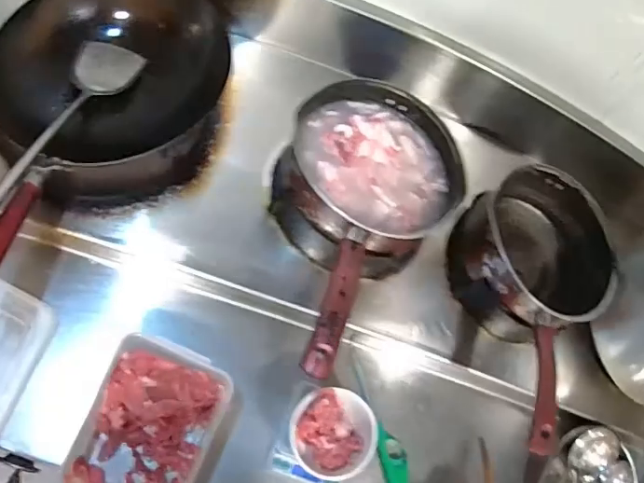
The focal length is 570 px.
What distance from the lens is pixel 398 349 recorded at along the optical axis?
2.638 ft

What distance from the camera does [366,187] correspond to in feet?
2.446

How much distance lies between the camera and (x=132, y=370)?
0.631m

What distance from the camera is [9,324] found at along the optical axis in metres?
0.662

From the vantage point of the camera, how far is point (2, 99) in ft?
2.342

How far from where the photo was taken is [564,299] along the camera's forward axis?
2.809ft

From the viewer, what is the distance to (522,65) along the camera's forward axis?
0.868 m

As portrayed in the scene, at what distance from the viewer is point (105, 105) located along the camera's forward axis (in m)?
0.795
